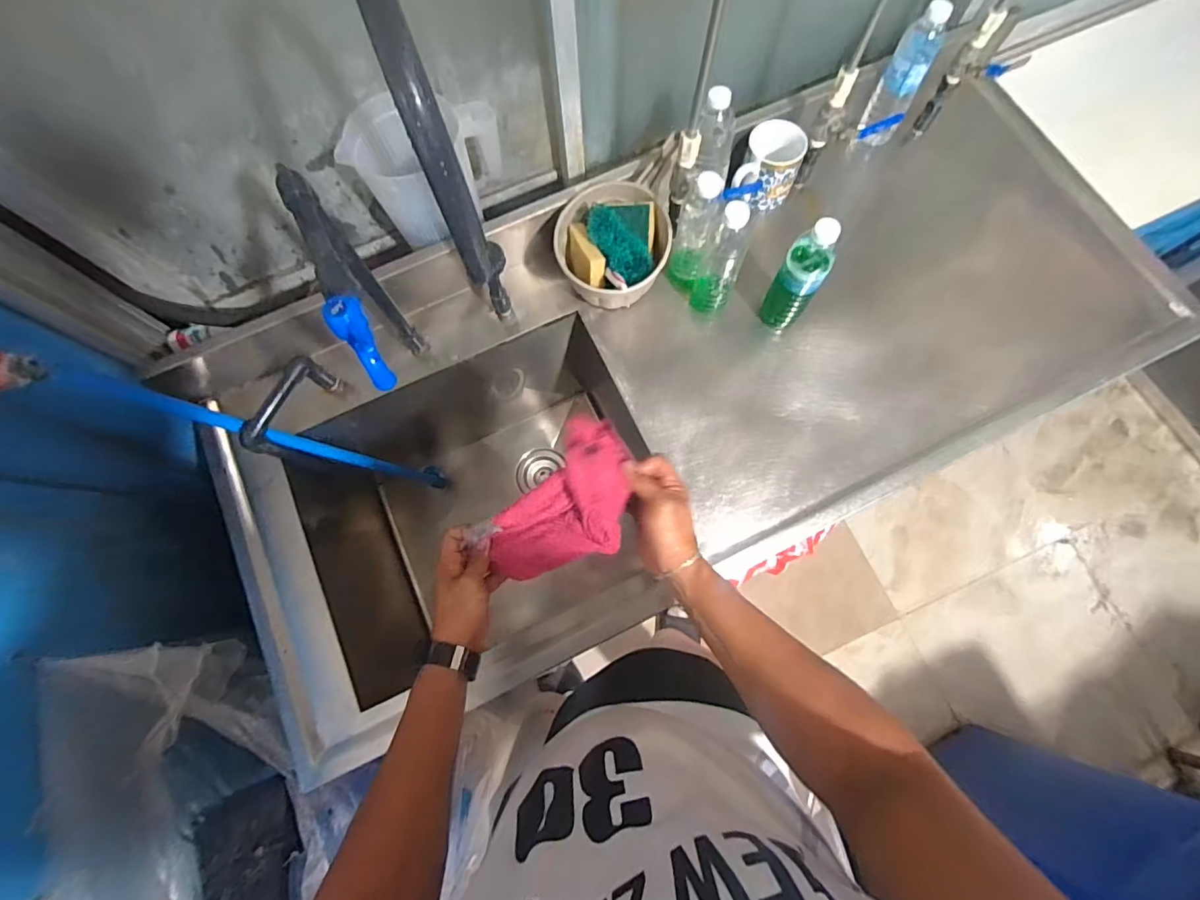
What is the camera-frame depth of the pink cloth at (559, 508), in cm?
57.2
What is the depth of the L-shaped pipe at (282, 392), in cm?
74.0
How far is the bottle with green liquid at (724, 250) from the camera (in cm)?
74.6
